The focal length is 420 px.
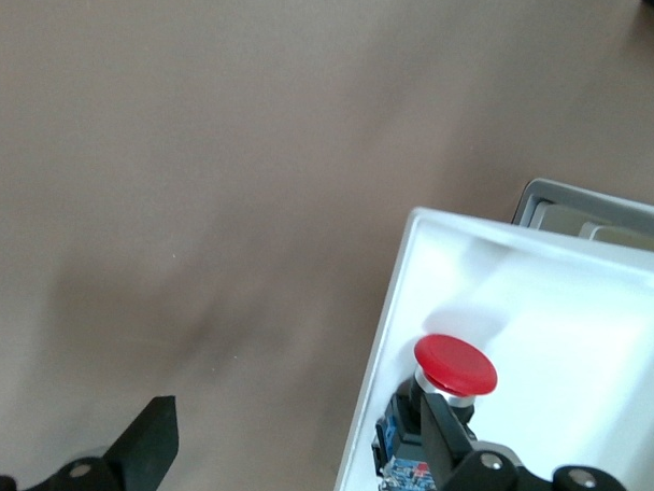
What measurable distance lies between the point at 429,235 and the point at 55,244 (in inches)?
12.36

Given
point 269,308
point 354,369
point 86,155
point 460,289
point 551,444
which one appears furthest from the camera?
point 354,369

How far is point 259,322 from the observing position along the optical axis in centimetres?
37.1

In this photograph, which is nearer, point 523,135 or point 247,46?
point 247,46

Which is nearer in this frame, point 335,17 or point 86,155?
point 335,17

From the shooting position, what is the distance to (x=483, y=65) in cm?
30.3

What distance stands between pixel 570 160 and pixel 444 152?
0.102m

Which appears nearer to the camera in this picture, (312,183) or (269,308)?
(312,183)

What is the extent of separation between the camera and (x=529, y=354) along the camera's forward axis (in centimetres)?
20.6

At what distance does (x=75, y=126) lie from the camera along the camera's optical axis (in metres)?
0.310

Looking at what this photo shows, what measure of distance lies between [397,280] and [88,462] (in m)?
0.130

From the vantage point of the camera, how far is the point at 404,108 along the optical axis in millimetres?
312

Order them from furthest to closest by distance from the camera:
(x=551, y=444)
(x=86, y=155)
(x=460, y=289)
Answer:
1. (x=86, y=155)
2. (x=551, y=444)
3. (x=460, y=289)

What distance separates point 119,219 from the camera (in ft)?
1.100

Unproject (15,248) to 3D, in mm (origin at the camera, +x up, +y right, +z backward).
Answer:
(-2, -258, -341)

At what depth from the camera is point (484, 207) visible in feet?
1.116

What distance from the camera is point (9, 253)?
1.124 feet

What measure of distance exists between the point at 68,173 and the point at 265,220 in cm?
15.6

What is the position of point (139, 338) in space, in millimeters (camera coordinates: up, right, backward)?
(-84, -170, -374)

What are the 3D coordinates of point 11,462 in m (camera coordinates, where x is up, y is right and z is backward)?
(-0.222, -0.323, -0.420)

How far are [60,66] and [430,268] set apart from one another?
295 mm

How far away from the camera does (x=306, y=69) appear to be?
0.301m

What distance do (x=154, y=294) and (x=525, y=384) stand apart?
293 millimetres
